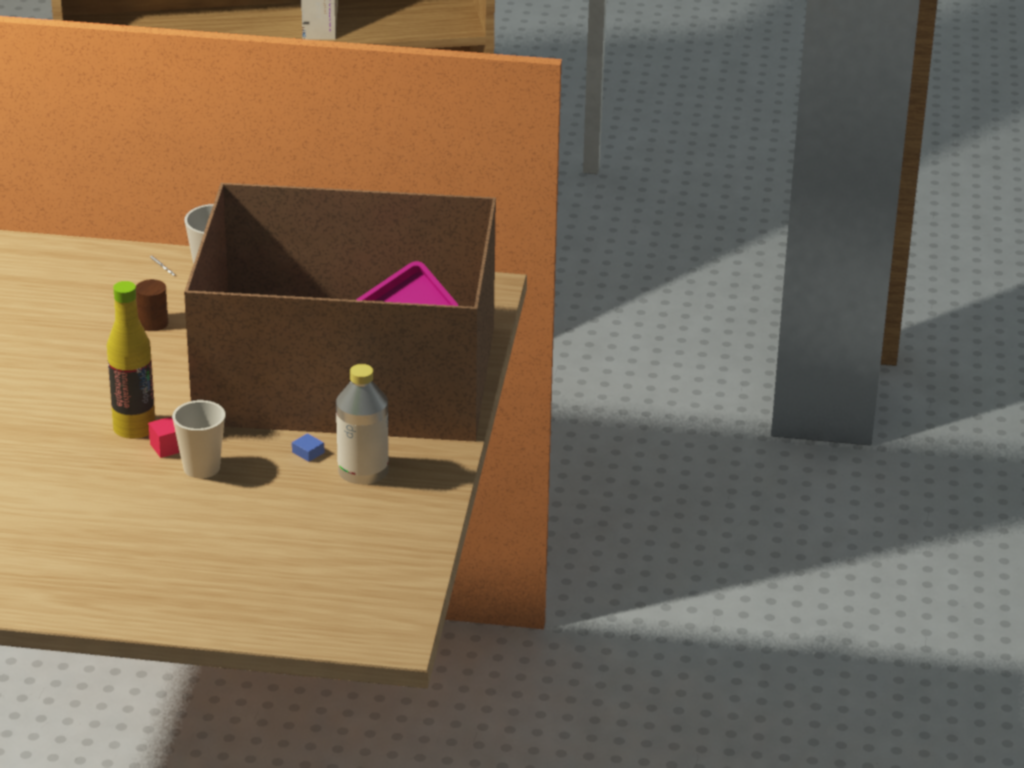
Can you tell how far the cube at [163, 437] is from the camera (cm)? Digits only. 381
Determine whether the bottle at [362, 429] or point [490, 63] is closer to the camera. bottle at [362, 429]
quick q: point [520, 344] farther from cam than the block at [308, 447]? Answer yes or no. Yes
